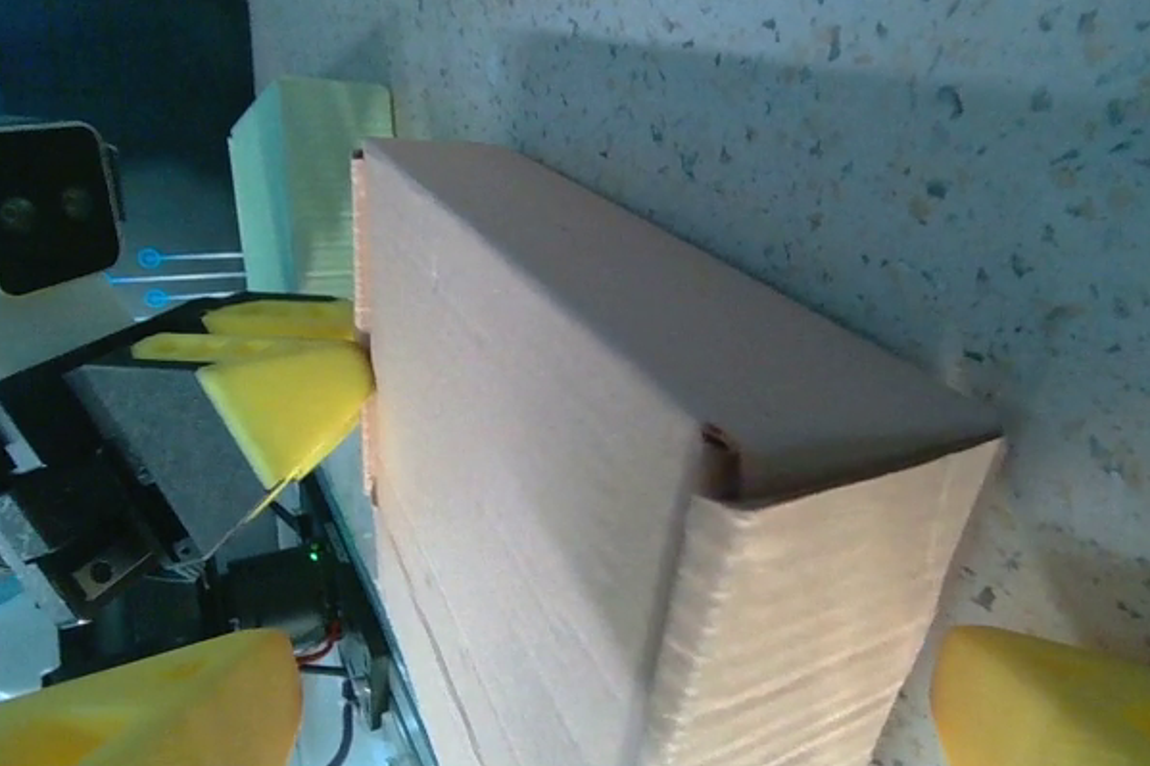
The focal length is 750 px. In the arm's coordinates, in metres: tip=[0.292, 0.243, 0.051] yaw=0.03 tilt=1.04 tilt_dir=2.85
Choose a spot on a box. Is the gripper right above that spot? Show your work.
Box: pixel (670, 515)
Where the gripper would land: (614, 667)
Gap right in the image ~ 0.014 m
Gap up in the image ~ 0.025 m
Image right, in the arm's axes = (cos(yaw), sin(yaw)) = (cos(0.03), sin(0.03)) = (1.000, 0.030)
Image up, in the arm's axes = (-sin(yaw), cos(yaw)) = (-0.030, 1.000)
Move = gap right * image right + gap up * image up = 0.014 * (1.000, 0.030) + 0.025 * (-0.030, 1.000) = (0.013, 0.025) m
Target = tip + move = (0.292, 0.243) + (0.013, 0.025) = (0.305, 0.268) m
Length of the move = sqrt(0.013**2 + 0.025**2) = 0.028 m
Lined up (within 0.02 m)? 0.028 >= 0.02, so no
